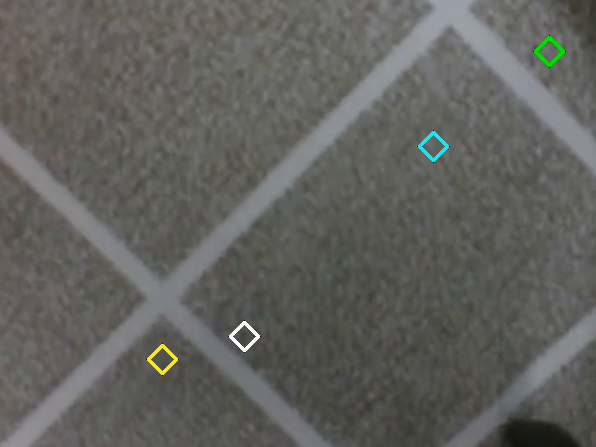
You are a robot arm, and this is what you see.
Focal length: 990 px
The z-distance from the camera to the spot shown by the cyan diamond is 0.124 meters.
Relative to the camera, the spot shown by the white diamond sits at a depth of 0.129 meters.
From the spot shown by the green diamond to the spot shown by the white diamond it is 0.052 meters.
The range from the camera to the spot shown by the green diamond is 0.122 meters.
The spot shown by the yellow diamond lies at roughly 0.130 meters from the camera.
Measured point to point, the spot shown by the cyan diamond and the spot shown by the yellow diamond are 0.045 meters apart.
